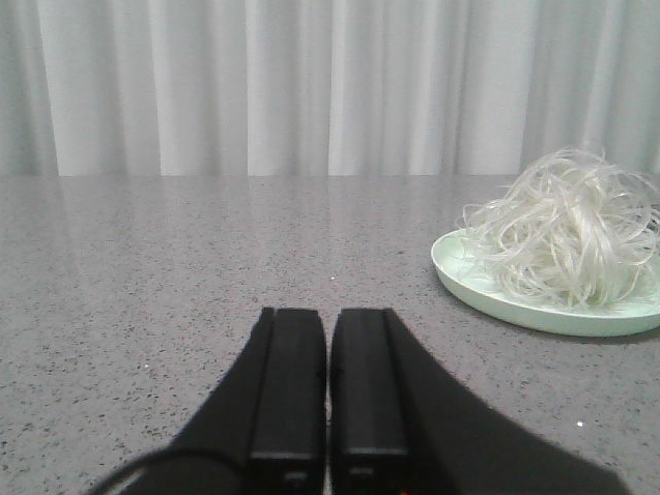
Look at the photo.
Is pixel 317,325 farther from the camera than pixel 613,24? No.
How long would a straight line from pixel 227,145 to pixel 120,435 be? 60 centimetres.
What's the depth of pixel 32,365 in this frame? 30 centimetres.
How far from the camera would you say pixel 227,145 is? 79 centimetres.
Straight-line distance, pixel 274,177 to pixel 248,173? 4 centimetres.
